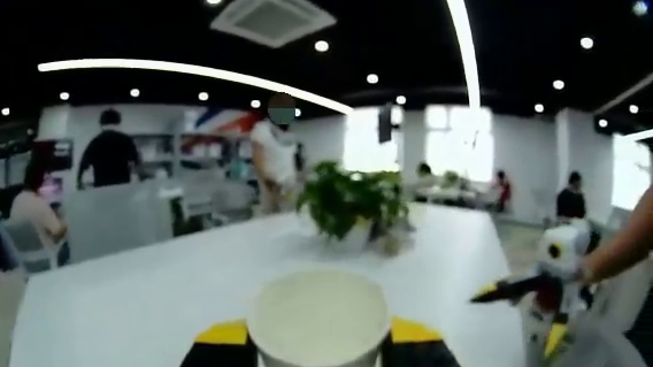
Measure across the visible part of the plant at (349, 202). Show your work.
Physical size: about 38.4 cm
Opposite edges: (300, 194), (407, 212)
Size in the image = sqrt((407 - 300)^2 + (212 - 194)^2) = 109 px
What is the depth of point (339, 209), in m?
0.762
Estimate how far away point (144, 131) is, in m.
3.990
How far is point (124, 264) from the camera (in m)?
0.652
